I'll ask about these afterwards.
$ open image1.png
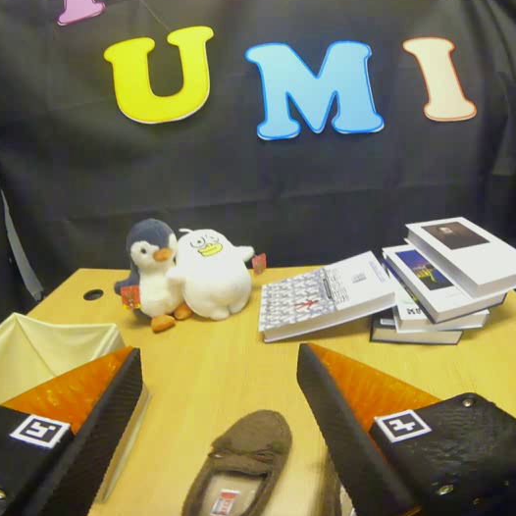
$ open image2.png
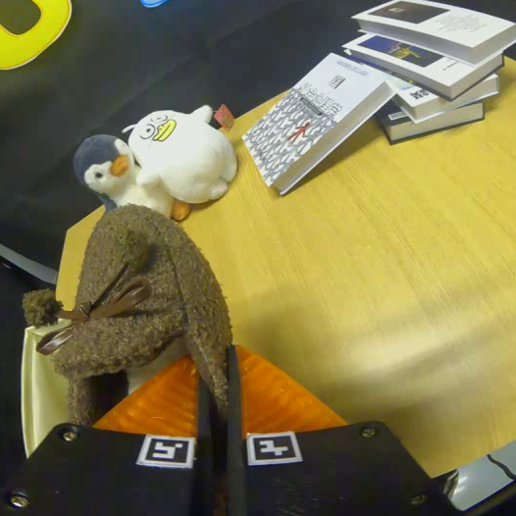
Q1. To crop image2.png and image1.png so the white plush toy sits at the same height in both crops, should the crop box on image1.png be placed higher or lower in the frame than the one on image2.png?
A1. lower

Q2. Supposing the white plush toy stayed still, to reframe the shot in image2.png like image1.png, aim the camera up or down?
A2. up

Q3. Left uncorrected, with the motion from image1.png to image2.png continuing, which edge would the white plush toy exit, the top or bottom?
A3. top

